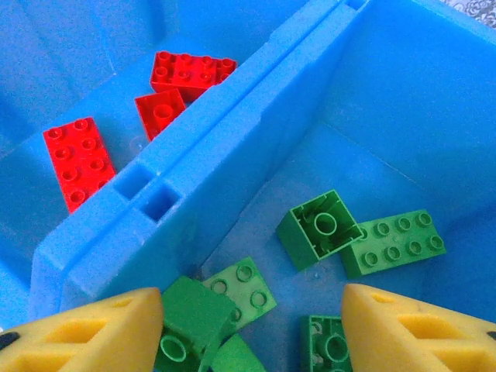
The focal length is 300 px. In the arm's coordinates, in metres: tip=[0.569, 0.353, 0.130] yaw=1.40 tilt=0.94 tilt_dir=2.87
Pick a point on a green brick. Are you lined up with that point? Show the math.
Green brick: pixel (242, 282)
Spot straight below the gripper: (235, 318)
Gap right in the picture ≈ 0.006 m
Gap up in the picture ≈ 0.020 m
Picture right, in the arm's axes = (cos(yaw), sin(yaw)) = (cos(1.40), sin(1.40)) = (0.170, 0.985)
Picture up, in the arm's axes = (-sin(yaw), cos(yaw)) = (-0.985, 0.170)
Move = gap right × picture right + gap up × picture up = 0.006 × (0.170, 0.985) + 0.020 × (-0.985, 0.170) = (-0.019, 0.009) m
Target = tip + move = (0.569, 0.353) + (-0.019, 0.009) = (0.550, 0.362) m
Distance to move = √((-0.019)² + 0.009²) = 0.021 m
Lined up (within 0.02 m)? 0.021 ≥ 0.02, so no
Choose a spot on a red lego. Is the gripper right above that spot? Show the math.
Red lego: pixel (83, 167)
Spot straight below the gripper: (235, 318)
Gap right in the picture ≈ -0.093 m
Gap up in the picture ≈ 0.087 m
Picture right, in the arm's axes = (cos(yaw), sin(yaw)) = (cos(1.40), sin(1.40)) = (0.170, 0.985)
Picture up, in the arm's axes = (-sin(yaw), cos(yaw)) = (-0.985, 0.170)
Move = gap right × picture right + gap up × picture up = -0.093 × (0.170, 0.985) + 0.087 × (-0.985, 0.170) = (-0.102, -0.077) m
Target = tip + move = (0.569, 0.353) + (-0.102, -0.077) = (0.467, 0.276) m
Distance to move = √((-0.102)² + (-0.077)²) = 0.128 m
Lined up (within 0.02 m)? 0.128 ≥ 0.02, so no
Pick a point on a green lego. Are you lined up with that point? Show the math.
Green lego: pixel (401, 239)
Spot straight below the gripper: (235, 318)
Gap right in the picture ≈ 0.109 m
Gap up in the picture ≈ 0.047 m
Picture right, in the arm's axes = (cos(yaw), sin(yaw)) = (cos(1.40), sin(1.40)) = (0.170, 0.985)
Picture up, in the arm's axes = (-sin(yaw), cos(yaw)) = (-0.985, 0.170)
Move = gap right × picture right + gap up × picture up = 0.109 × (0.170, 0.985) + 0.047 × (-0.985, 0.170) = (-0.028, 0.115) m
Target = tip + move = (0.569, 0.353) + (-0.028, 0.115) = (0.541, 0.468) m
Distance to move = √((-0.028)² + 0.115²) = 0.118 m
Lined up (within 0.02 m)? 0.118 ≥ 0.02, so no
